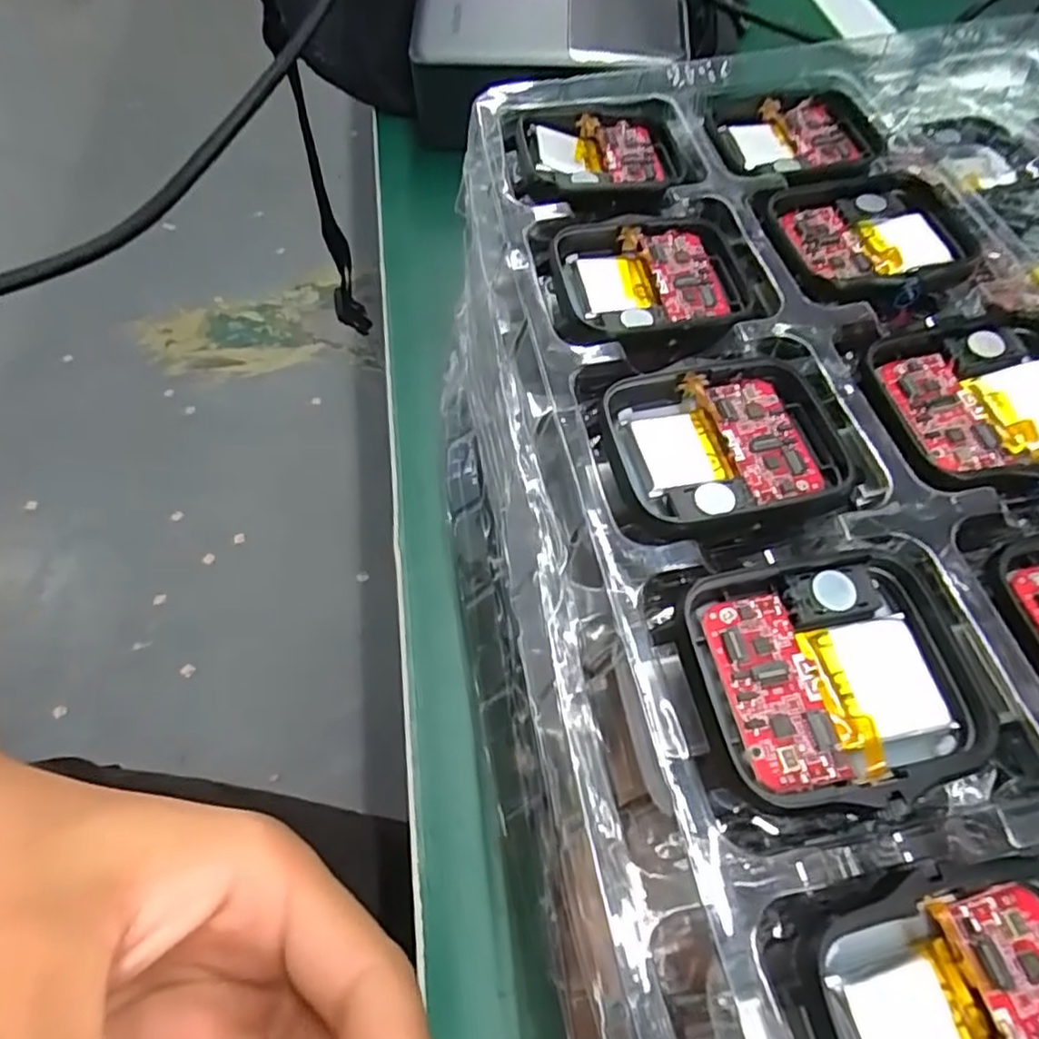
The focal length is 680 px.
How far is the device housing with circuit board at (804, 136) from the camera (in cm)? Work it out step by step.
Opposite edges: (716, 144), (873, 129)
Real span ≈ 4.4 cm
Span in the image = √((873 − 716)² + (144 − 129)²) = 158 px
Distance from the camera = focal length × real span / span in the image = 680 × 4.4 / 158 = 18.9 cm
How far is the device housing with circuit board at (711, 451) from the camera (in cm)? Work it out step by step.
Opposite edges: (605, 451), (847, 451)
Real span ≈ 4.7 cm
Span in the image = 847 − 605 = 242 px
Distance from the camera = focal length × real span / span in the image = 680 × 4.7 / 242 = 13.2 cm
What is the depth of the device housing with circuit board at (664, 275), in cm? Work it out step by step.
Opposite edges: (554, 287), (743, 274)
Real span ≈ 4.4 cm
Span in the image = √((743 − 554)² + (287 − 274)²) = 189 px
Distance from the camera = focal length × real span / span in the image = 680 × 4.4 / 189 = 15.8 cm
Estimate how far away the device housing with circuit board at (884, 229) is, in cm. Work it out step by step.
Opposite edges: (776, 248), (960, 224)
Real span ≈ 4.5 cm
Span in the image = √((960 − 776)² + (248 − 224)²) = 186 px
Distance from the camera = focal length × real span / span in the image = 680 × 4.5 / 186 = 16.5 cm
